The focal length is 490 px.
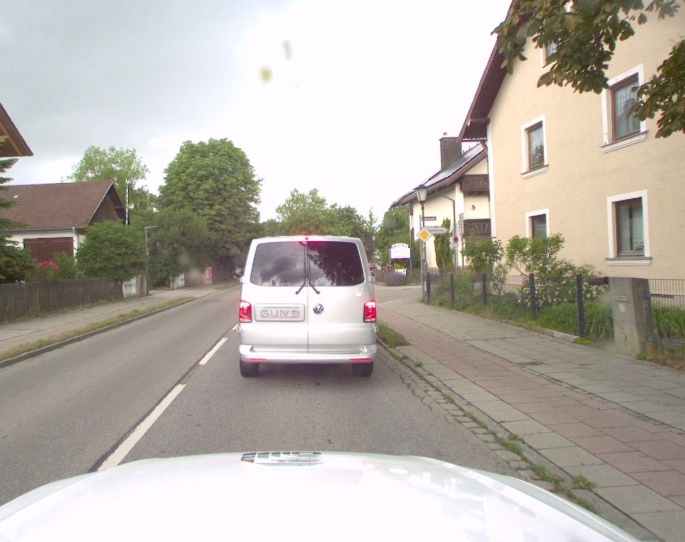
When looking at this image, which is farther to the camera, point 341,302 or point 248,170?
point 248,170

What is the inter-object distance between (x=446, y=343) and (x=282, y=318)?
4.38 metres

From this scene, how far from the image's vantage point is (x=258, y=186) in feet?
162

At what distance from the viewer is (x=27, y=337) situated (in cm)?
999

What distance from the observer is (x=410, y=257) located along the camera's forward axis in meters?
42.4

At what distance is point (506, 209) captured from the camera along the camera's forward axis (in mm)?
18157

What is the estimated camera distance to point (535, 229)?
20.1 metres

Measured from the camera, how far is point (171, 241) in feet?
104

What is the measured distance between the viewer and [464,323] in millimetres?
12023

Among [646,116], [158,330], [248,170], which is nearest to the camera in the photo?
[646,116]

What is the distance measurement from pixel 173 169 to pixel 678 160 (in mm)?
43264

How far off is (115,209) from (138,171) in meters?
4.15

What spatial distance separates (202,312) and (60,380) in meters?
10.4

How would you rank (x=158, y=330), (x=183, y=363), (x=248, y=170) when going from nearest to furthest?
(x=183, y=363), (x=158, y=330), (x=248, y=170)

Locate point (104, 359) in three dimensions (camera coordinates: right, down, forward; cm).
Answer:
(-411, 149, 787)

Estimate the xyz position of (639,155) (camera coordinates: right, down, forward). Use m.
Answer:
(6.62, -2.62, 12.26)

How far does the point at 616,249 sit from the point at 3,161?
16452mm

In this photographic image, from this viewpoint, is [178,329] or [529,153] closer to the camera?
[178,329]

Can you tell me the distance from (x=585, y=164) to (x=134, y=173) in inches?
1536

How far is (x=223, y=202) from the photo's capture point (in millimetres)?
46450

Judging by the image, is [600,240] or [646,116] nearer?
[646,116]

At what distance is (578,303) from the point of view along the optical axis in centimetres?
1061

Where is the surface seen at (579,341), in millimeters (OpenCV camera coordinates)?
(3902, 1173, 9014)
